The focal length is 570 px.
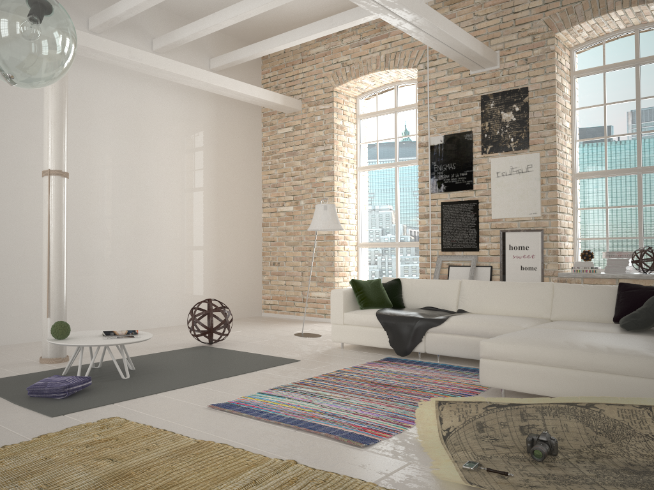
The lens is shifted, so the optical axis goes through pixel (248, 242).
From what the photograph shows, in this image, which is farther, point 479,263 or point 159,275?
point 159,275

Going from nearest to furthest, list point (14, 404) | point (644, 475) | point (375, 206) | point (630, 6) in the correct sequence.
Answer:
point (644, 475) → point (14, 404) → point (630, 6) → point (375, 206)

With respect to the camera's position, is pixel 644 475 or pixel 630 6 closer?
pixel 644 475

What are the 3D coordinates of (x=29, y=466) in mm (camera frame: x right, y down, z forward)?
(-1090, 1117, 2837)

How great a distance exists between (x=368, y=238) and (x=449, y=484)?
6.97m

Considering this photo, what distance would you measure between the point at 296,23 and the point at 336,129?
5.93ft

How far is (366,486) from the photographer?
2577 mm

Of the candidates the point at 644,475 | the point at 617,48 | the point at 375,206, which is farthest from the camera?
the point at 375,206

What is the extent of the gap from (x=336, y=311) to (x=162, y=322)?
3071 millimetres

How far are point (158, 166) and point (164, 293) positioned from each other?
1.90 meters

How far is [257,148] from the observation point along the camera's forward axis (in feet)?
33.0

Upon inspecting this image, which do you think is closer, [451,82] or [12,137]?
[12,137]

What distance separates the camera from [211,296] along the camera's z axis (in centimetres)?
918

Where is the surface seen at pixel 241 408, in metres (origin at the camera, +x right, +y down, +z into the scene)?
(-0.05, 1.15, 3.93)

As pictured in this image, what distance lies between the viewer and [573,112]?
730 centimetres

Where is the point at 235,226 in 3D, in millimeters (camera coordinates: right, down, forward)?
(-222, -269, 9619)

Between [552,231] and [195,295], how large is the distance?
5045mm

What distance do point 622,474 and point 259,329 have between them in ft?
18.7

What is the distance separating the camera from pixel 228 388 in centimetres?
451

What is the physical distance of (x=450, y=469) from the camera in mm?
2789

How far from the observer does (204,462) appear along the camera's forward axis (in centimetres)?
288

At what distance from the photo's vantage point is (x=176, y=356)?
5933 millimetres

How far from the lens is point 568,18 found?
6.77m
